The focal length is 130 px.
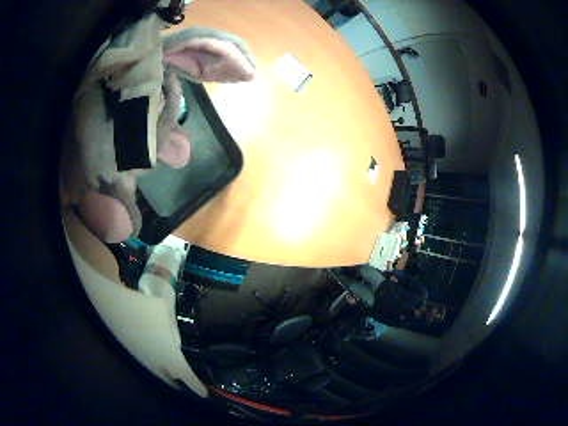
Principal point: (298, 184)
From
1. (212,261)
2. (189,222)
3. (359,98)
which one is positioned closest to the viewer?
(189,222)

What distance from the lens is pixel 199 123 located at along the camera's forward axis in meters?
0.295

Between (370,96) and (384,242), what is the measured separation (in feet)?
4.120

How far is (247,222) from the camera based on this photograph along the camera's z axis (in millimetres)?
407

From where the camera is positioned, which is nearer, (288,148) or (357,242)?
(288,148)

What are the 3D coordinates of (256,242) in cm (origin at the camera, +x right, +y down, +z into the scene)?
(-14.9, 21.5, 42.8)

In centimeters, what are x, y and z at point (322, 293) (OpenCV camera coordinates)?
(42.4, 205.7, 192.7)

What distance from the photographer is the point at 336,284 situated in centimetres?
201.1

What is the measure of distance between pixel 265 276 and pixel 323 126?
157.0cm

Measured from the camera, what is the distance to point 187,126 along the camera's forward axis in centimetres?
27.6

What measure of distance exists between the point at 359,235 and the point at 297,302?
5.706ft

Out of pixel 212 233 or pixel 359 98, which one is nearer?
pixel 212 233

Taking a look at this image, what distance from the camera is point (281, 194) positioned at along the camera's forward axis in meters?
0.470

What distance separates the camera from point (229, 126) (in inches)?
13.70

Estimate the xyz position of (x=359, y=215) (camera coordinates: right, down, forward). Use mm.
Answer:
(403, 229, 819)

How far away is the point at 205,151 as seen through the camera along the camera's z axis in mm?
315

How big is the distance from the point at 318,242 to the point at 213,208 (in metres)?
0.489

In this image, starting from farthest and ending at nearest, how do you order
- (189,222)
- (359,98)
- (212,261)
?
(359,98) → (212,261) → (189,222)

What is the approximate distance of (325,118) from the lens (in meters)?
0.560

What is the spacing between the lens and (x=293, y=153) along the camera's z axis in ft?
1.586

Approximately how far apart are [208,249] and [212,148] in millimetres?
311

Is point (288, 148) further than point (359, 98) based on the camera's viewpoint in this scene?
No

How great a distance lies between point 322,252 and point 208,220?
0.554m
